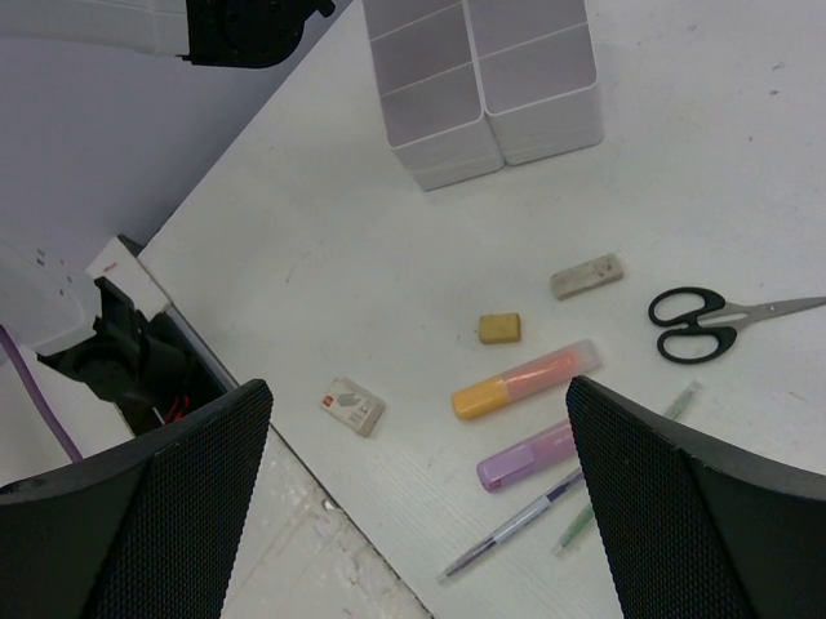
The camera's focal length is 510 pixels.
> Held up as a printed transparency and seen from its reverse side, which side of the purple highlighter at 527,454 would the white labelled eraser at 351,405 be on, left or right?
Right.
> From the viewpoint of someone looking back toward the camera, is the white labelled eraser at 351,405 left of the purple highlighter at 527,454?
No.
